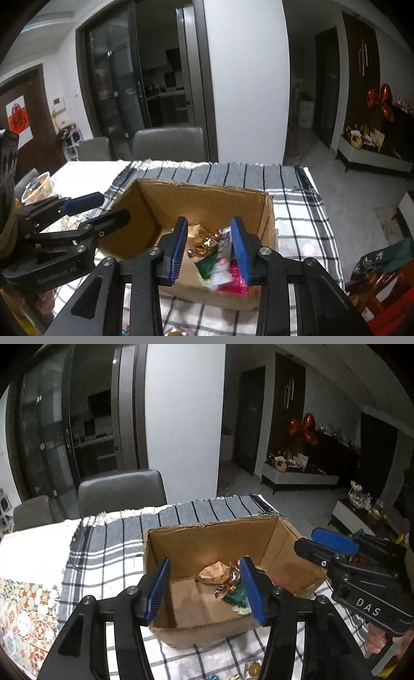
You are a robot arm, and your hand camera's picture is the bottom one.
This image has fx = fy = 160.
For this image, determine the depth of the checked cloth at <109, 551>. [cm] 36.8
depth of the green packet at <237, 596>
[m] 0.267
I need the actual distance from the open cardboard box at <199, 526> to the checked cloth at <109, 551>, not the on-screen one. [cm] 29.4
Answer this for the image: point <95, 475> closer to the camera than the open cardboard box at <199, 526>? no
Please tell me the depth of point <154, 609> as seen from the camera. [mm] 73
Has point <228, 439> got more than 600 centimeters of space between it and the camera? no
